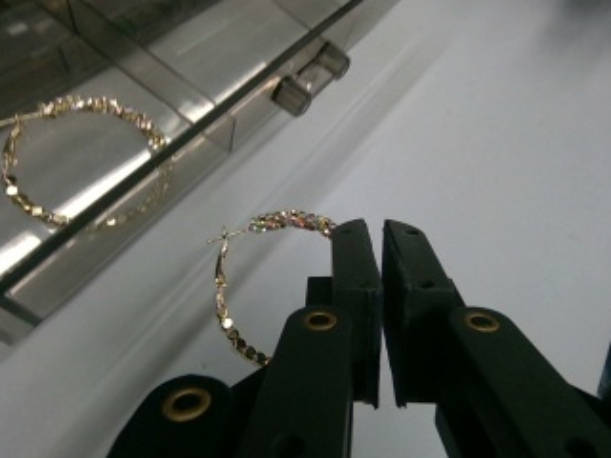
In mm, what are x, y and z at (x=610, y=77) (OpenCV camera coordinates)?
(208, -104, 265)

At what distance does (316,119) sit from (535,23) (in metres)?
0.196

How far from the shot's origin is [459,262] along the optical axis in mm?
179

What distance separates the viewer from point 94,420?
13.1cm

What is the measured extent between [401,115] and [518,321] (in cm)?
11.5

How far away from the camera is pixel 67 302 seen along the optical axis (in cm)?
14.5

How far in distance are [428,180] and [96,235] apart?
5.75 inches

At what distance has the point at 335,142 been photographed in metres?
0.196

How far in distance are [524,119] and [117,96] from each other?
0.212m

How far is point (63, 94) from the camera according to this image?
17.8cm

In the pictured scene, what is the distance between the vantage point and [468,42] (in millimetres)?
252

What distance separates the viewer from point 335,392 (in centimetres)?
5.5

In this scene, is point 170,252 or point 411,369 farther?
point 170,252

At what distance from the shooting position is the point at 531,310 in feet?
0.573

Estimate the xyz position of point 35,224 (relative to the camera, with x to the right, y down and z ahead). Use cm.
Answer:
(-9.6, -0.2, 15.5)

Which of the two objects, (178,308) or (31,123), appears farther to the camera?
(31,123)

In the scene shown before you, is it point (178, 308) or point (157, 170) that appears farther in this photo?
point (178, 308)

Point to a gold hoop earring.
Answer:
(245, 277)
